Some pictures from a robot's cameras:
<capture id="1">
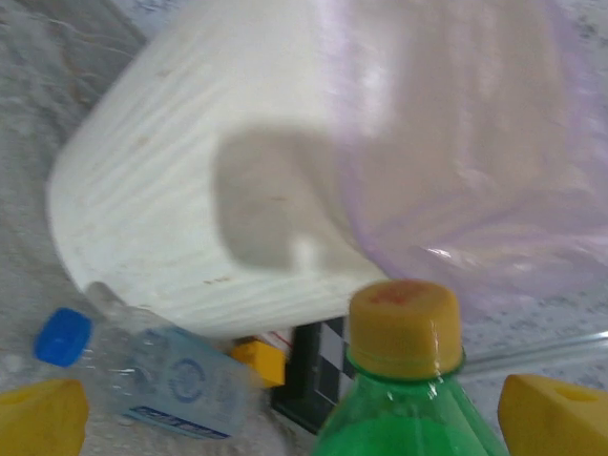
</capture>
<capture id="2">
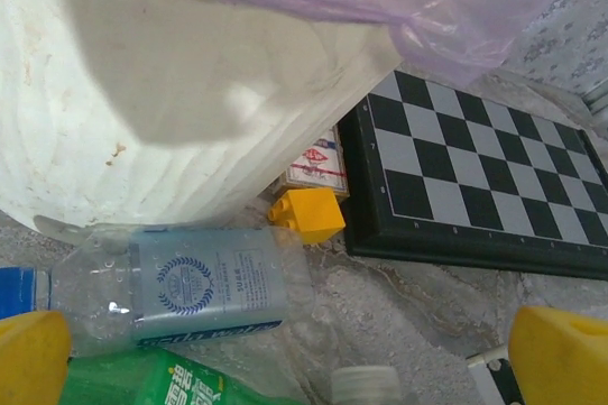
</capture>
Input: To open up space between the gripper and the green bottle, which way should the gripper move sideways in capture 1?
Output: Left
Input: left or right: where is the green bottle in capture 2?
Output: Left
